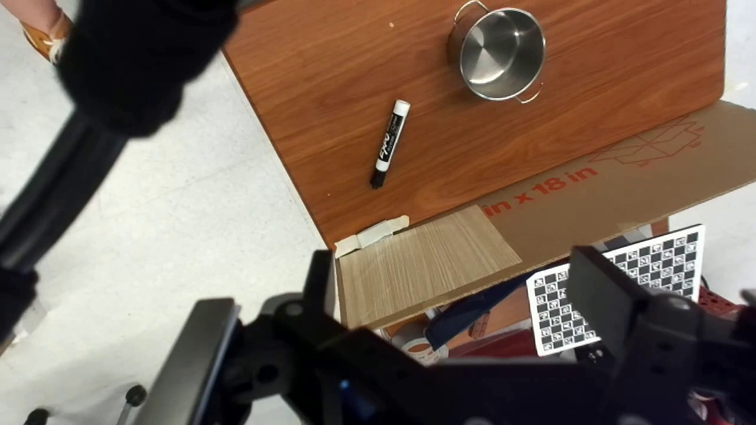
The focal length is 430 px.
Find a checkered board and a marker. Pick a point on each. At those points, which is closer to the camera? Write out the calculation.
Checkered board: at (555, 307), depth ≈ 68.3 cm
Marker: at (390, 141), depth ≈ 56.1 cm
Compare the depths: 56.1 < 68.3
Closer to the camera: marker
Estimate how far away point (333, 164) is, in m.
0.580
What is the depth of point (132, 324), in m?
1.613
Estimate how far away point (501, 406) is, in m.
0.078
